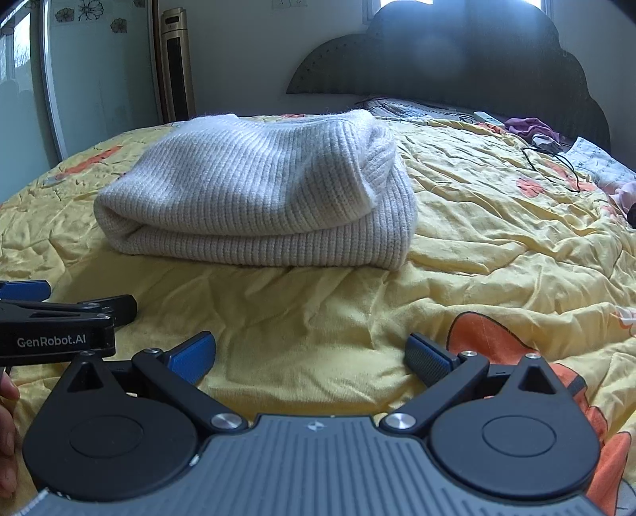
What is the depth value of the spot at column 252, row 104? 134.5cm.
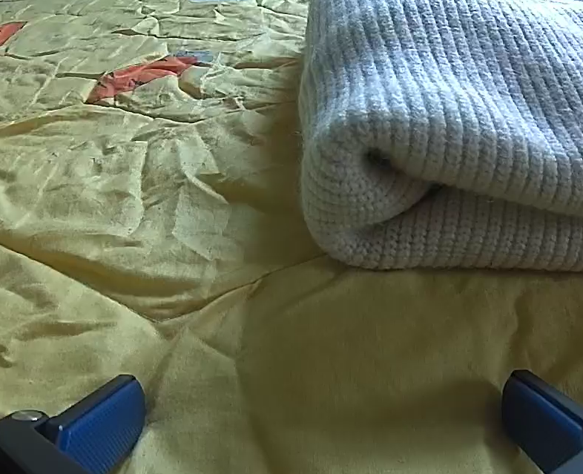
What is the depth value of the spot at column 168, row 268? 18.7cm.
